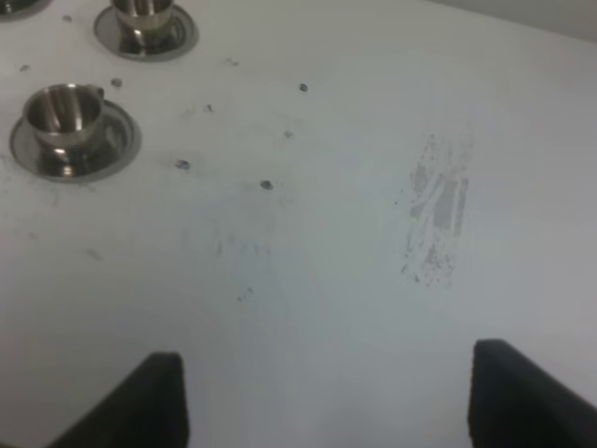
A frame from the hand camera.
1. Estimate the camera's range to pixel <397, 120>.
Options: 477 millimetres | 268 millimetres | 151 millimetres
477 millimetres
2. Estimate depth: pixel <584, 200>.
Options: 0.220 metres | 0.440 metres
0.440 metres
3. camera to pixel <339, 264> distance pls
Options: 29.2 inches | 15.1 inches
15.1 inches
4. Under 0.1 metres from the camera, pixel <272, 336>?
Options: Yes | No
No
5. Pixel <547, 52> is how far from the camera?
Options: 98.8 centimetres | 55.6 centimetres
55.6 centimetres
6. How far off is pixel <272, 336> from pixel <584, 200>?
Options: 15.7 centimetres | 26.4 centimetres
26.4 centimetres
